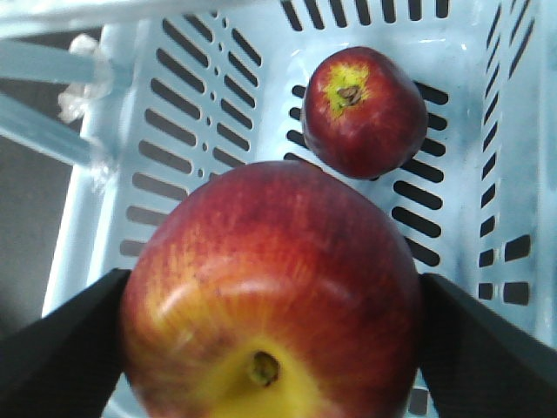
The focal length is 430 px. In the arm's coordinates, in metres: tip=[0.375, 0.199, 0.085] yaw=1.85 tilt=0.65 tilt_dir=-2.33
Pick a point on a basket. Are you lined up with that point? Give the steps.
Basket: at (210, 104)
Where the gripper would land if lowered vertically: (282, 301)
Error right in the picture ≈ -0.088 m
Error up in the picture ≈ 0.110 m
Picture right, in the arm's axes = (cos(yaw), sin(yaw)) = (cos(1.85), sin(1.85)) = (-0.276, 0.961)
Picture up, in the arm's axes = (-sin(yaw), cos(yaw)) = (-0.961, -0.276)
Move = error right * picture right + error up * picture up = -0.088 * (-0.276, 0.961) + 0.110 * (-0.961, -0.276) = (-0.081, -0.115) m
New position = tip + move = (0.375, 0.199) + (-0.081, -0.115) = (0.294, 0.084) m
Distance to move = sqrt((-0.081)^2 + (-0.115)^2) = 0.141 m
Lined up (within 0.02 m)? 0.141 >= 0.02, so no
